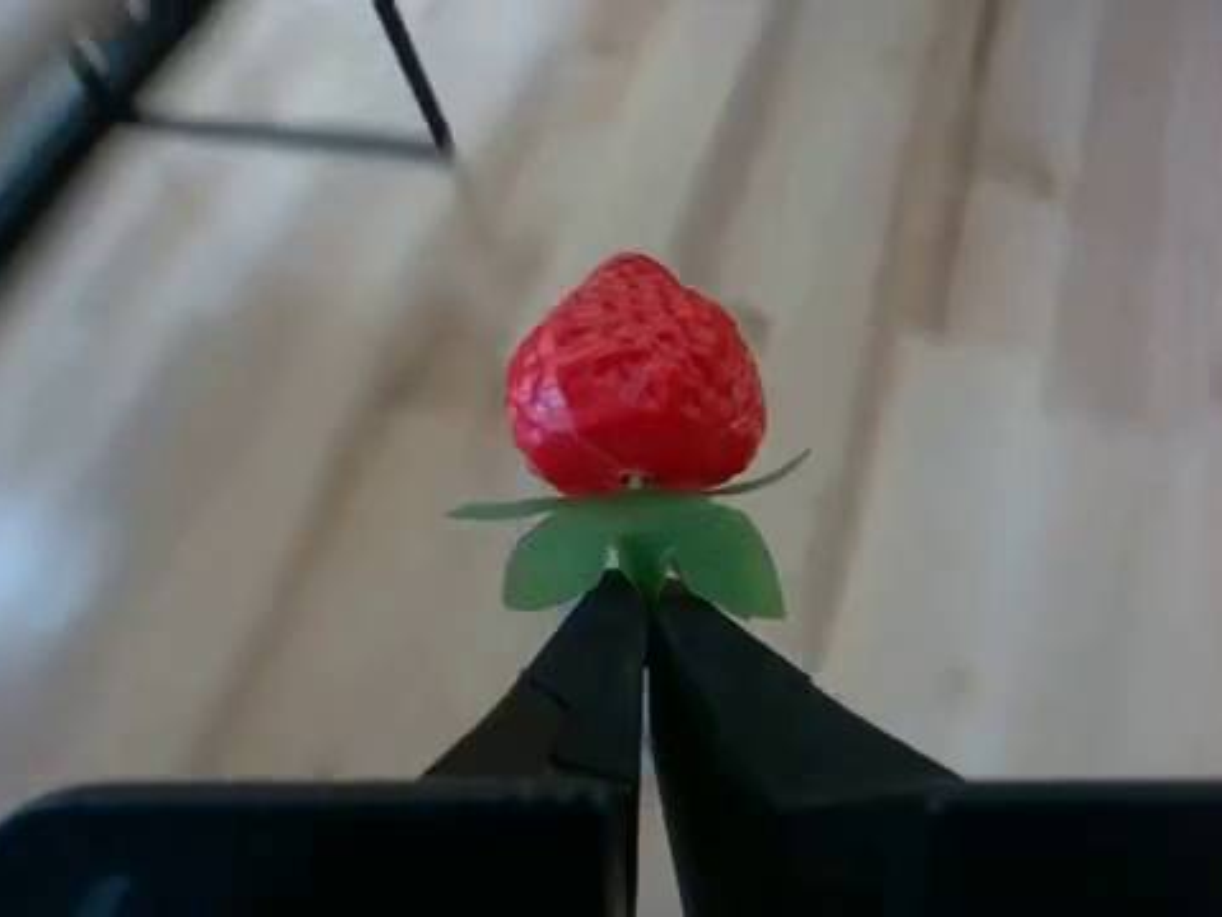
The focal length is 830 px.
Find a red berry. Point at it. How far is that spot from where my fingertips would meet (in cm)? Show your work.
Where the fingertips would meet: at (641, 610), depth ≈ 11.0 cm
Red berry: at (635, 380), depth ≈ 9.3 cm
Forward = object depth - fingertip depth = 9.3 - 11.0 = -1.7 cm
Right of the fingertips ≈ -0.2 cm
Down from the fingertips ≈ -2.9 cm
Straight-line distance = √(forward² + right² + down²) = √((-1.7)² + (-0.2)² + (-2.9)²) = 3.4 cm
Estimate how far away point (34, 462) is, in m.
0.330
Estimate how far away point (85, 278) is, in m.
0.378
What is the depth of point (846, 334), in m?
0.275
